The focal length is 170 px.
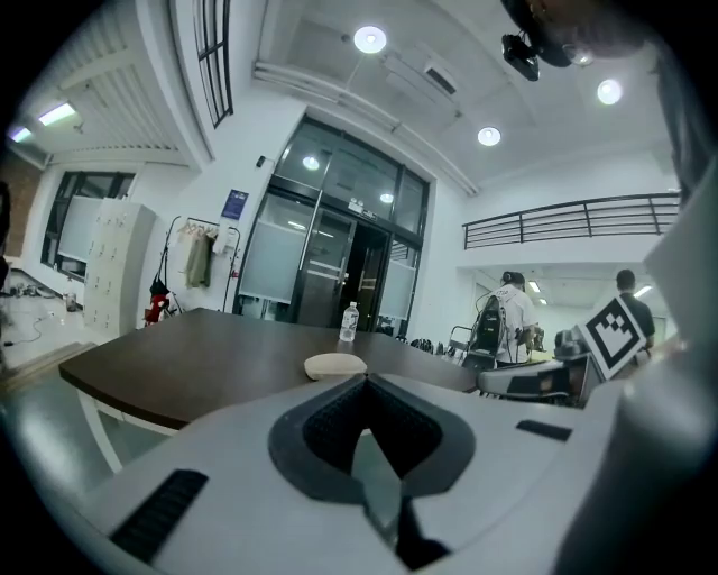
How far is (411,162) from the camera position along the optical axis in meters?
3.491

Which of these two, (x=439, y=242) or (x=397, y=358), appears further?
(x=439, y=242)

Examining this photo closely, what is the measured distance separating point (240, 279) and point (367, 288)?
95.93 inches

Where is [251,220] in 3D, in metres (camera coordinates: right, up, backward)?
(-1.704, 1.053, -2.268)

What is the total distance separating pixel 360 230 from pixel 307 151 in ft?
6.554

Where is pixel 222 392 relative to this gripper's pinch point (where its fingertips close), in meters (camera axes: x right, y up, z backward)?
(-0.266, -0.140, -0.123)

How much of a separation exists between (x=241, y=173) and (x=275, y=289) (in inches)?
77.61

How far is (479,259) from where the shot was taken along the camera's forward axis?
11.847 feet

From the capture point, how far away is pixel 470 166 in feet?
11.332

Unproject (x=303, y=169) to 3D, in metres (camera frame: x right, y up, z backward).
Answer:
(-1.116, 2.294, -2.773)

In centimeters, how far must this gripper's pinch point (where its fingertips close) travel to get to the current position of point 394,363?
60.1

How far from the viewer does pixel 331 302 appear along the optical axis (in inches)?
120.72

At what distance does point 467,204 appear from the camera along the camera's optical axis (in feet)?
14.020

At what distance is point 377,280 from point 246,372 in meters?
3.213

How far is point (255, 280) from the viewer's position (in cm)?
253.0

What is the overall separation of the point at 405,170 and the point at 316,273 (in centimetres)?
340.2

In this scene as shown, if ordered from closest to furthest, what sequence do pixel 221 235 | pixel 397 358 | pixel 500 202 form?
1. pixel 397 358
2. pixel 221 235
3. pixel 500 202

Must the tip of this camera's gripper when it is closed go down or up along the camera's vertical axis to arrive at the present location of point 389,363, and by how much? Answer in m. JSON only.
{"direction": "down", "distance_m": 0.247}

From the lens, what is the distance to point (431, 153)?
10.769ft

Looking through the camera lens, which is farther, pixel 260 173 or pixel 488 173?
pixel 488 173

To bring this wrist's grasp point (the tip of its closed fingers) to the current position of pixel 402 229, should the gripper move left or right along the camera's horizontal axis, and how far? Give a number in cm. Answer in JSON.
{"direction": "right", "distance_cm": 87.8}

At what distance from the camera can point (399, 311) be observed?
3.763 m

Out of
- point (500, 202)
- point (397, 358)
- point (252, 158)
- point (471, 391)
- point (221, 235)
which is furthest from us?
point (500, 202)

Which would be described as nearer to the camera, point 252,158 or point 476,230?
point 252,158

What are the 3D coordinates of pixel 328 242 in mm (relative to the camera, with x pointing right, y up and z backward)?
(-612, 849, -3010)

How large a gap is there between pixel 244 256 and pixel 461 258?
477.5 centimetres

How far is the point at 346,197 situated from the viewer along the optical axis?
3.149m
